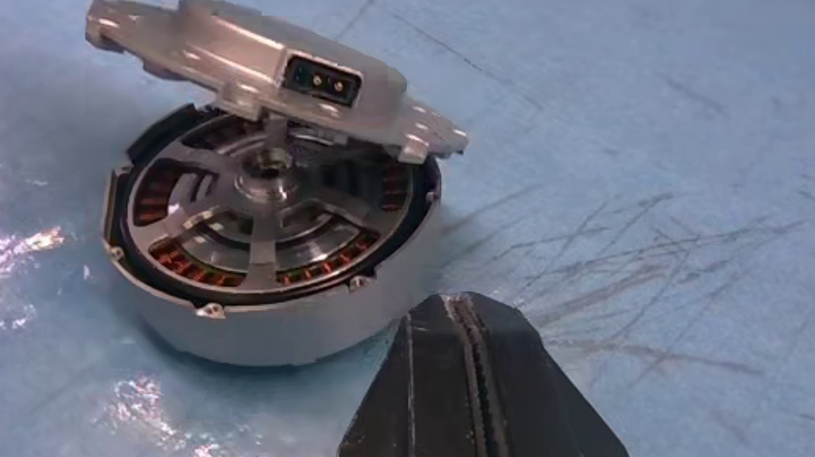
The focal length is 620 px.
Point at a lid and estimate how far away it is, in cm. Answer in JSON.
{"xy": [264, 65], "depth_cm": 13.7}
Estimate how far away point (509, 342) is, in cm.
7.9
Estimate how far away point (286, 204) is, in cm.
16.6
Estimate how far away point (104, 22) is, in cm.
14.3
